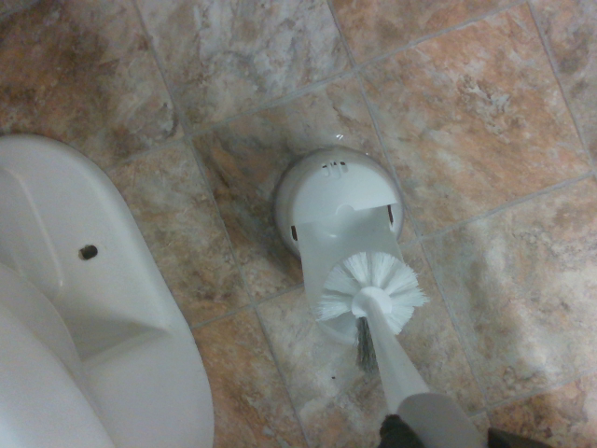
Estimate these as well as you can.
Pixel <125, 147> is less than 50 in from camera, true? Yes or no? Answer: Yes.
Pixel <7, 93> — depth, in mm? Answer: 629 mm.
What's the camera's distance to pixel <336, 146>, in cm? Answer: 61.7 cm.
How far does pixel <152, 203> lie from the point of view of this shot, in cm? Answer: 62.6 cm.
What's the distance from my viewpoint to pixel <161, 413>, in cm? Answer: 53.0 cm.
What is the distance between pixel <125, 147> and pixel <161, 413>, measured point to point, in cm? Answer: 28.5 cm.
